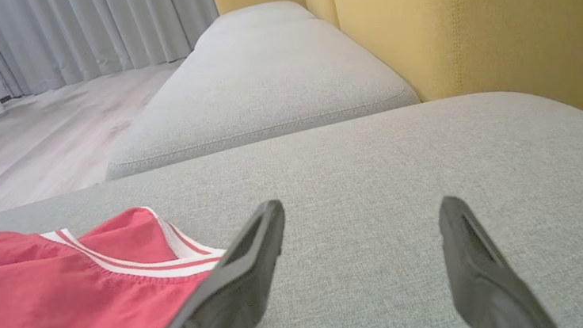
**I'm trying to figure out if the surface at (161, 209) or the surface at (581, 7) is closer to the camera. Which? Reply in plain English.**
The surface at (161, 209) is nearer the lens.

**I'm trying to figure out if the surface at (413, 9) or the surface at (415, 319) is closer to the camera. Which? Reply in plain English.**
The surface at (415, 319) is nearer the lens.

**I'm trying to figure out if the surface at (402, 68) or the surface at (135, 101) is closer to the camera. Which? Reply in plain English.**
The surface at (402, 68) is nearer the lens.

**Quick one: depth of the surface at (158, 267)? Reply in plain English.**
Estimated at 26.1 cm.

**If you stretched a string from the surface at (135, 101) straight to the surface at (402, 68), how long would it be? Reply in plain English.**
About 209.2 cm.

